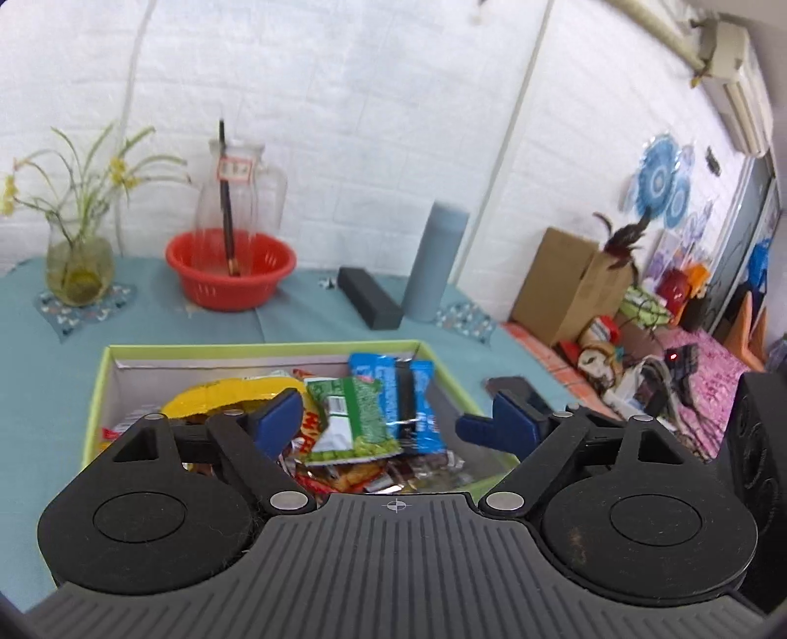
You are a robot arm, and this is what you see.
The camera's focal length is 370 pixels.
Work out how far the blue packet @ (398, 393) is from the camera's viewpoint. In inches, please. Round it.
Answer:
10 inches
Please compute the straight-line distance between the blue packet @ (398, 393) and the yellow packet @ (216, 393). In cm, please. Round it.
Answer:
13 centimetres
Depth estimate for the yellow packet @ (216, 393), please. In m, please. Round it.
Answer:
0.20 metres
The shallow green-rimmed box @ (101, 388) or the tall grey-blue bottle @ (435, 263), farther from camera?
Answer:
the tall grey-blue bottle
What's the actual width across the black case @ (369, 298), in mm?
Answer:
56 millimetres
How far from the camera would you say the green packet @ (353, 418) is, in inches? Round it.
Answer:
9 inches
